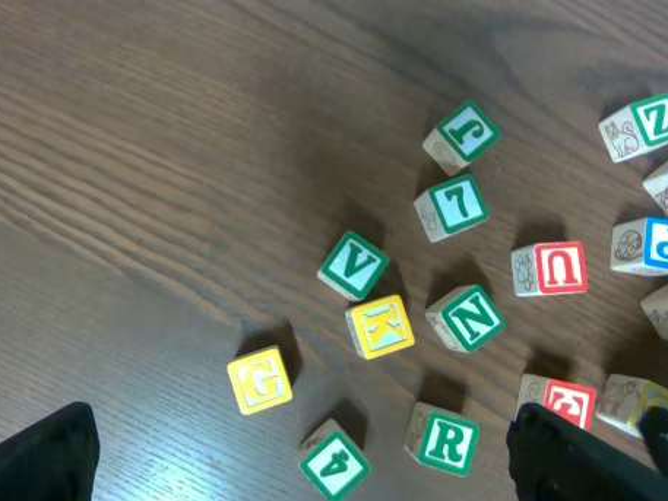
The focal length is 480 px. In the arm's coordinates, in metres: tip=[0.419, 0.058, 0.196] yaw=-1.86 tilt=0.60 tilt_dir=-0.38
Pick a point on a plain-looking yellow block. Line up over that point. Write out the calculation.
Plain-looking yellow block: at (259, 379)
Going straight down, the gripper lands at: (278, 366)
Error right in the picture ≈ -0.010 m
Error up in the picture ≈ -0.007 m
Picture right, in the arm's axes = (cos(yaw), sin(yaw)) = (cos(-1.86), sin(-1.86)) = (-0.285, -0.958)
Picture up, in the arm's axes = (-sin(yaw), cos(yaw)) = (0.958, -0.285)
Move = error right × picture right + error up × picture up = -0.010 × (-0.285, -0.958) + (-0.007) × (0.958, -0.285) = (-0.004, 0.012) m
Target = tip + move = (0.419, 0.058) + (-0.004, 0.012) = (0.415, 0.070) m
Length of the move = √((-0.004)² + 0.012²) = 0.013 m
Lined up to begin with (within 0.02 m)? 0.013 < 0.02, so yes
